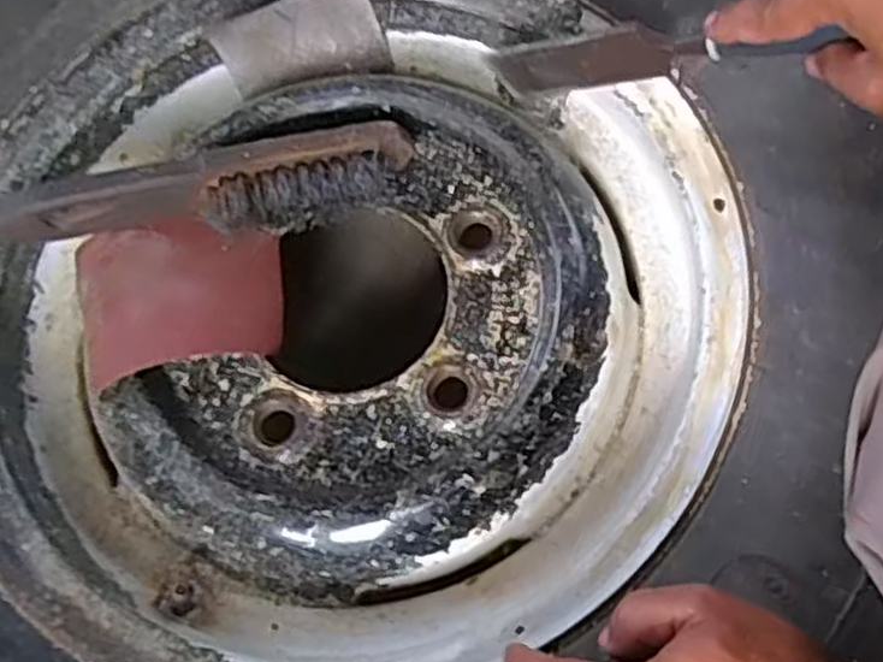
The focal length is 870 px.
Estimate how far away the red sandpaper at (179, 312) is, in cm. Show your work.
Endpoints: (80, 311), (284, 311)
Physical span ~ 11.4 cm
Span in pixels = 284 - 80 = 204 px
Distance = focal length * physical span / span in pixels = 870 * 11.4 / 204 = 48.6 cm
